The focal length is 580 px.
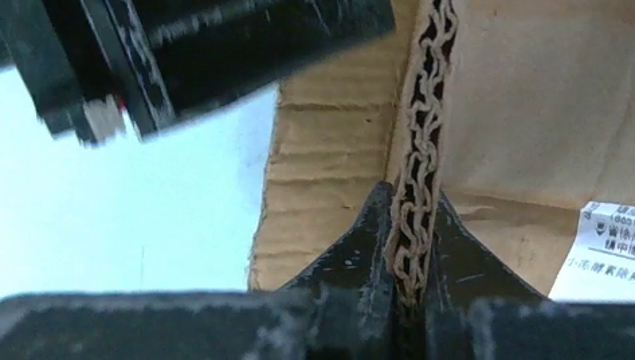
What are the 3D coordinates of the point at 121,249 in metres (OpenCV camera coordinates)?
(-0.111, 0.039, 0.360)

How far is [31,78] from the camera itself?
0.449 ft

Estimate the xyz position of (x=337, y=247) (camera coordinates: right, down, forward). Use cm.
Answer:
(0.4, 1.1, 10.0)

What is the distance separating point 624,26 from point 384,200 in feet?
0.61

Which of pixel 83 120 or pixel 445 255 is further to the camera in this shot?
pixel 83 120

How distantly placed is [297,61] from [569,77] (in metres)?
0.15

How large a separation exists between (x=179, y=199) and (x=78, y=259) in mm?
69

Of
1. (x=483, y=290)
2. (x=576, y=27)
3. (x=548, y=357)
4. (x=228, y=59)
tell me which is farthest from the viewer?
(x=576, y=27)

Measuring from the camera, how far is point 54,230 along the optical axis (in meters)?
0.37

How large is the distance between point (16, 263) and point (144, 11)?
0.28m

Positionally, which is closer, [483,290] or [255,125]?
[483,290]

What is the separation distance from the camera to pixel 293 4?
0.542ft

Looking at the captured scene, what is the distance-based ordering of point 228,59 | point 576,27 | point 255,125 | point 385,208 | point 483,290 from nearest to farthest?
point 483,290
point 385,208
point 228,59
point 576,27
point 255,125

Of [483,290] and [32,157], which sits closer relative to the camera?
[483,290]

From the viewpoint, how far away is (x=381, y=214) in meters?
0.12

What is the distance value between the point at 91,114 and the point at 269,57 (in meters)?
0.05

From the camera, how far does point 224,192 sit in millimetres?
346

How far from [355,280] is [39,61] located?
9.1 cm

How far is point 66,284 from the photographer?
36.8 cm

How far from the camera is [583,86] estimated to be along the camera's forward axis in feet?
0.84

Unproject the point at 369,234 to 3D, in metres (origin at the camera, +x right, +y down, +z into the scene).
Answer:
(0.010, 0.010, 0.109)

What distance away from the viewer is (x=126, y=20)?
143 millimetres

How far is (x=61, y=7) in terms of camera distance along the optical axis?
0.449ft
